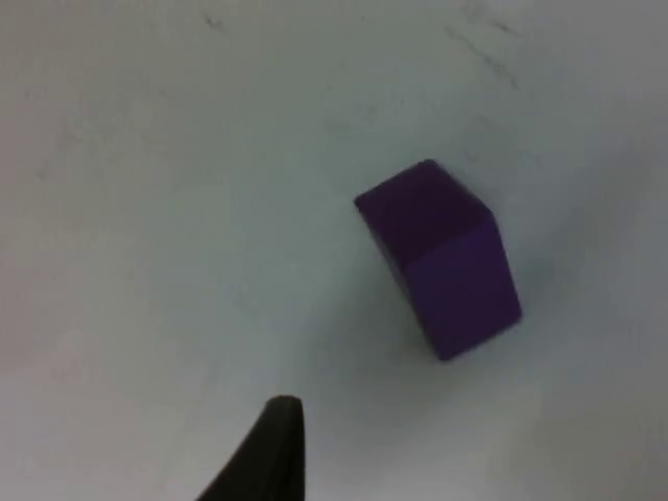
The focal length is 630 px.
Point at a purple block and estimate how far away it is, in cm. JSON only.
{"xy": [436, 235], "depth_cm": 17.2}
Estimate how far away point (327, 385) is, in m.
0.196
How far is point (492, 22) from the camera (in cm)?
21.3
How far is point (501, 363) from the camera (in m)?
0.196
